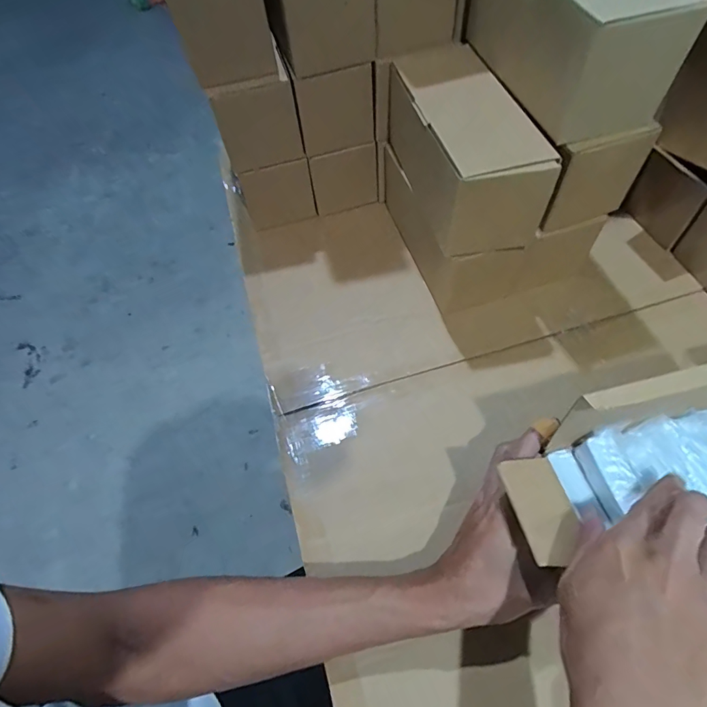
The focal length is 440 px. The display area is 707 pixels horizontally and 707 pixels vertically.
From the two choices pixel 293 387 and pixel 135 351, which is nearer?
pixel 293 387

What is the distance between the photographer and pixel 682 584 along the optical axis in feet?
0.761

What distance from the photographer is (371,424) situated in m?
0.478

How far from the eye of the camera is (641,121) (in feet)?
1.289

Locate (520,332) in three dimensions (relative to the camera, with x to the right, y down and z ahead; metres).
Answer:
(0.198, -0.025, 0.522)

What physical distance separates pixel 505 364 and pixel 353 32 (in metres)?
0.398

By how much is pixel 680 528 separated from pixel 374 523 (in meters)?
0.246

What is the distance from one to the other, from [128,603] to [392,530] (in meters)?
0.224

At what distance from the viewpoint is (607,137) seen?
1.297ft

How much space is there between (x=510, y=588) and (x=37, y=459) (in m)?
1.449

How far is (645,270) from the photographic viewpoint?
56.6cm

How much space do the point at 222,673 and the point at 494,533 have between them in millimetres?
225

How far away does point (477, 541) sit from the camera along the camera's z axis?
33.5 cm

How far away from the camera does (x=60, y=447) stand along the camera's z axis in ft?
4.329

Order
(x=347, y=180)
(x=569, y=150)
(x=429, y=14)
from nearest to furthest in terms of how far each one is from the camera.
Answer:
(x=569, y=150) < (x=429, y=14) < (x=347, y=180)

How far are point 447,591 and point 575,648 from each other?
109 mm

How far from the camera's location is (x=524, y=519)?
301 mm

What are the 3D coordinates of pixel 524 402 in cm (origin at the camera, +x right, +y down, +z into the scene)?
(18.3, 5.2, 46.9)

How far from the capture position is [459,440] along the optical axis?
0.458m

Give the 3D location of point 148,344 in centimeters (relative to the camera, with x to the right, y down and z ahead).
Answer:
(-69.9, -3.1, 150.4)

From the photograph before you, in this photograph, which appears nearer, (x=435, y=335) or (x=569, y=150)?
(x=569, y=150)

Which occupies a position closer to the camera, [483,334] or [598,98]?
[598,98]

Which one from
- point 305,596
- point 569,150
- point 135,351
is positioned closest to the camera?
point 305,596
